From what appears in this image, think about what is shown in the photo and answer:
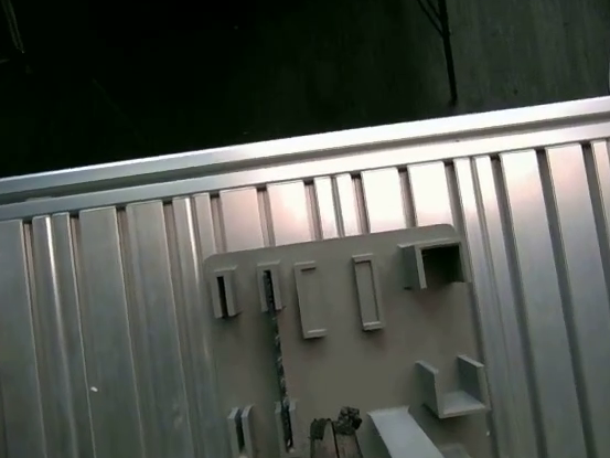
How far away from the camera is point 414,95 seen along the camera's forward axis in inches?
48.14

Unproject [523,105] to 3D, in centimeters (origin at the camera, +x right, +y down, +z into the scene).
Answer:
(60.4, -34.1, 122.5)

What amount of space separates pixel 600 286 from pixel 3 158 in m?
1.399

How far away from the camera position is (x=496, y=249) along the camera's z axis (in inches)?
14.39

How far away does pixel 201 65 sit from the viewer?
1.232 m

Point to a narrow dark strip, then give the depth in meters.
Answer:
(280, 365), 0.342 meters

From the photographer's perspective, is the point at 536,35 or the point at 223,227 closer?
the point at 223,227

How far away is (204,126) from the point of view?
1.207 metres

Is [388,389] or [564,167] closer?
[388,389]

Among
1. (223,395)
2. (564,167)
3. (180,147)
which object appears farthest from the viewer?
(180,147)

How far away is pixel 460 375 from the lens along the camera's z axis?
342 mm

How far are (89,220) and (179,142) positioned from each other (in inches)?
34.81

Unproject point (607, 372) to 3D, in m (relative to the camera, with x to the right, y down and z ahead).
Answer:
(0.250, 0.119, 0.357)

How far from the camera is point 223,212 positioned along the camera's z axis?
36.4 centimetres

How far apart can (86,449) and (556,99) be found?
1.356 meters

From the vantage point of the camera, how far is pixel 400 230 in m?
0.360

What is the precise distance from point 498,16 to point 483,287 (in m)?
1.182

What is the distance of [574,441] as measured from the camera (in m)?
0.352
